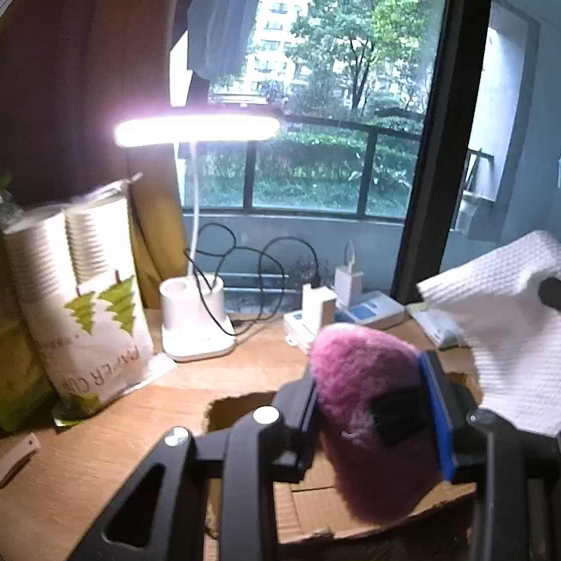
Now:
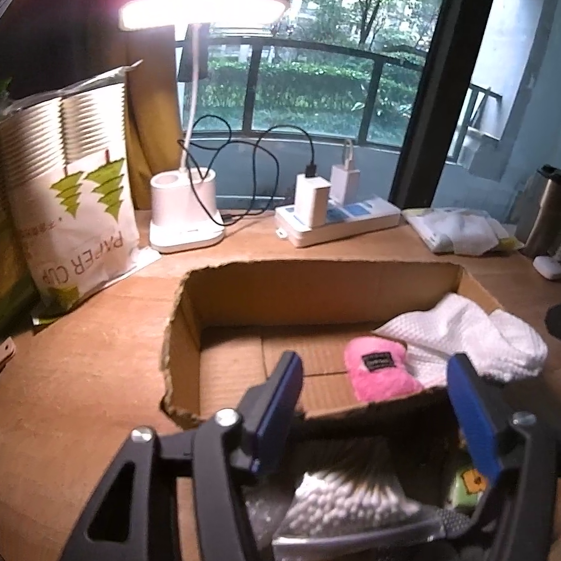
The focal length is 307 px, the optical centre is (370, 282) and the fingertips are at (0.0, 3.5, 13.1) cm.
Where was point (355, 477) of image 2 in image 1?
out of view
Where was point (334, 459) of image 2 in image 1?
out of view
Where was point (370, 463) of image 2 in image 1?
out of view
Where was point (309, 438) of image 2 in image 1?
[336, 545]
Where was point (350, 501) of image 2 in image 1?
out of view
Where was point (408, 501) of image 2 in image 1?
out of view
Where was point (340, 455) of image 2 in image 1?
[364, 559]
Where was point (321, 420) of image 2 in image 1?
[348, 538]
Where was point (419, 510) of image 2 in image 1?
out of view
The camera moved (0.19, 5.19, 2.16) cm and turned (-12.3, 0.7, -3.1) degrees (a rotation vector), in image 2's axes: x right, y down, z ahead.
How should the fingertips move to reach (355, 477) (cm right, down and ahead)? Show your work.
Match in image 1: out of view, so can't triangulate
Depth ≈ 14.5 cm
Right of the camera ≈ -0.9 cm
Down from the camera ≈ 10.8 cm
From the fingertips = (right, down, depth) − fingertips = (-0.9, 10.8, 14.5) − (0.0, 3.5, 13.1) = (-0.9, 7.3, 1.4) cm
Is that point where the fingertips would close? no
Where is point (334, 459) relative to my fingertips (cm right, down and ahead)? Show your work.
Match in image 1: out of view, so can't triangulate
Depth ≈ 16.0 cm
Right of the camera ≈ -2.2 cm
Down from the camera ≈ 10.6 cm
From the fingertips = (right, down, depth) − fingertips = (-2.2, 10.6, 16.0) − (0.0, 3.5, 13.1) = (-2.2, 7.1, 2.9) cm
Is that point where the fingertips would close? no
